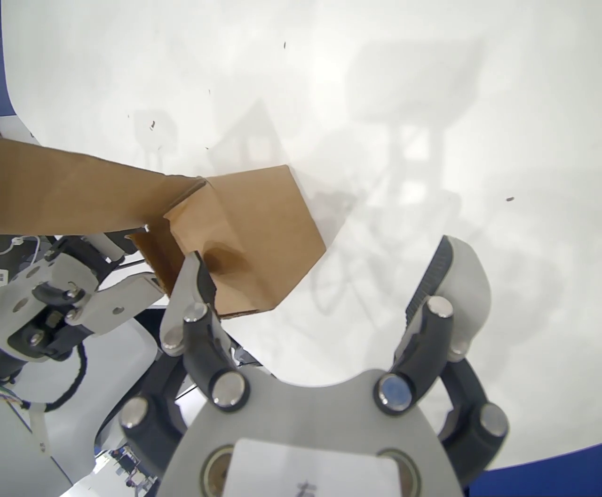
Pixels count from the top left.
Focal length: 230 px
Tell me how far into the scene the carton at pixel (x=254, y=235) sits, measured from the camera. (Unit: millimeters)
127
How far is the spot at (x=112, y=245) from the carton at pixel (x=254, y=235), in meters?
0.163
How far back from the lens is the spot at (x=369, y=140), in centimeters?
14.1
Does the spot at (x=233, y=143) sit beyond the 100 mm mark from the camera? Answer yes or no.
yes
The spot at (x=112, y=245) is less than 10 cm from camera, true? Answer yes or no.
no
